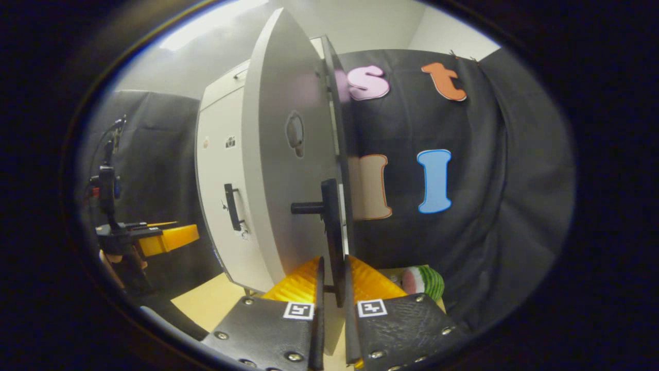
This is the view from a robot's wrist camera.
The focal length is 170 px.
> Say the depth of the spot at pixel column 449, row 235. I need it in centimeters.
~58.6 cm.
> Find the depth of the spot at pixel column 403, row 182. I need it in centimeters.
~60.7 cm.
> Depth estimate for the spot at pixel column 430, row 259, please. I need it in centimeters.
~63.3 cm.
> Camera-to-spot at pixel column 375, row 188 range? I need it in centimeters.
~63.4 cm.
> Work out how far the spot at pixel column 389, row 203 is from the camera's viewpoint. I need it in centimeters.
~63.6 cm.
